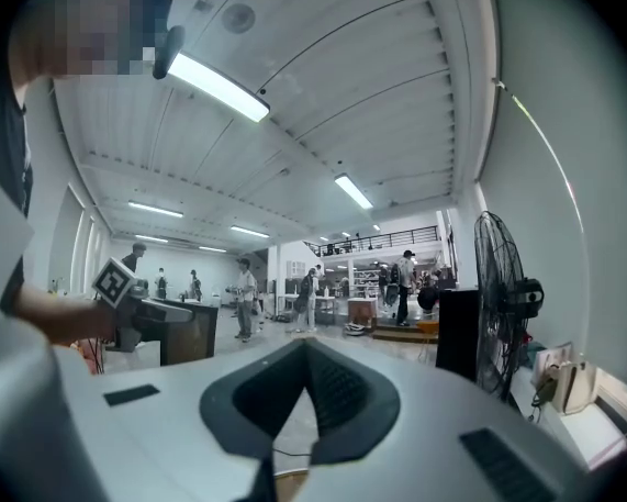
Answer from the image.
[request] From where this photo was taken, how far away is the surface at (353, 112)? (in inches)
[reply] About 57.4 inches
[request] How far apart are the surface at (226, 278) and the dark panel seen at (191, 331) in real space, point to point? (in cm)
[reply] About 572.6 centimetres
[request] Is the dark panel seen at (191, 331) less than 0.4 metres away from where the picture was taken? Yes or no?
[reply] Yes
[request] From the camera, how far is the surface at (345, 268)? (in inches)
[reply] About 221.2 inches
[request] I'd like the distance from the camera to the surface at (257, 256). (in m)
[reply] About 5.496 metres
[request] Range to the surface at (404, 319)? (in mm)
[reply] About 3181 millimetres
